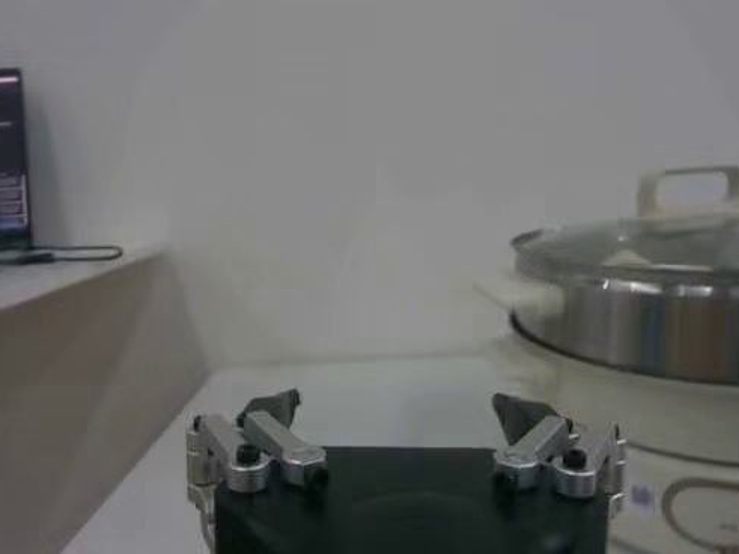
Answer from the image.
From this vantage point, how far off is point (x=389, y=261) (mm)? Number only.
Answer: 756
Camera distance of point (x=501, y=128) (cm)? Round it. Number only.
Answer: 72
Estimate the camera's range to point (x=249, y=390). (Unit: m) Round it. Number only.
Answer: 0.70
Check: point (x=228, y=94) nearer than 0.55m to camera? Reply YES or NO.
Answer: NO
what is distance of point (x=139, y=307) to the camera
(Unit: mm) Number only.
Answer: 779
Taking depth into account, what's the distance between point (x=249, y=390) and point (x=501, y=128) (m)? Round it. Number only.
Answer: 0.52
